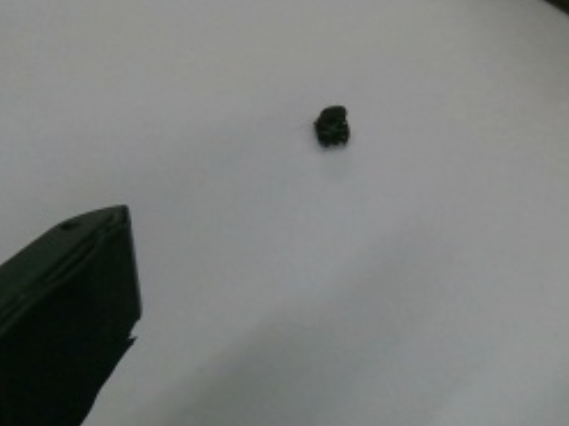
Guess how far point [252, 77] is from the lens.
0.210 m from the camera.
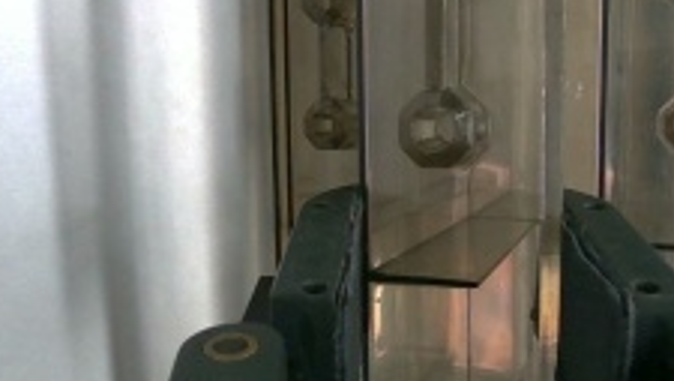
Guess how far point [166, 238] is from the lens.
0.118 m from the camera.
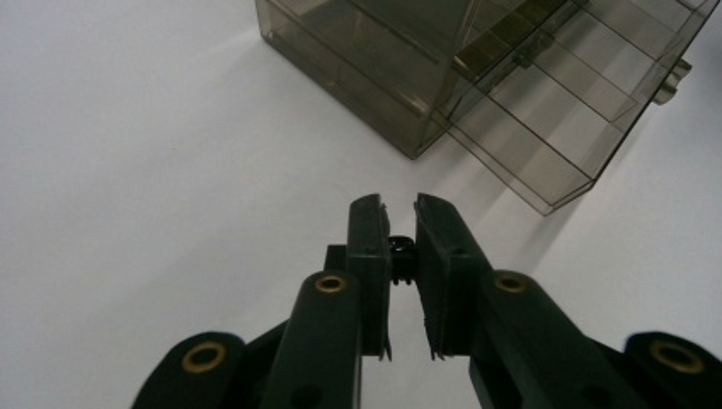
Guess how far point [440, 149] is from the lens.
0.220 m from the camera.
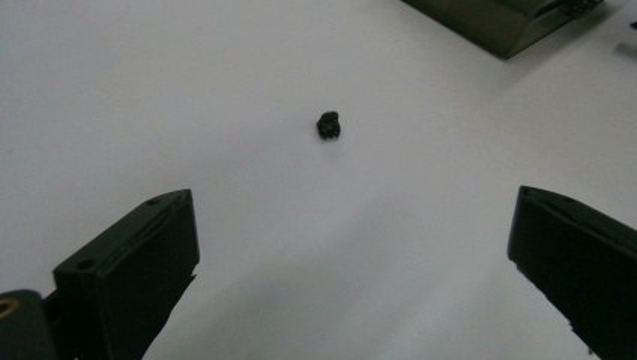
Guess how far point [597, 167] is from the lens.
0.198 m from the camera.
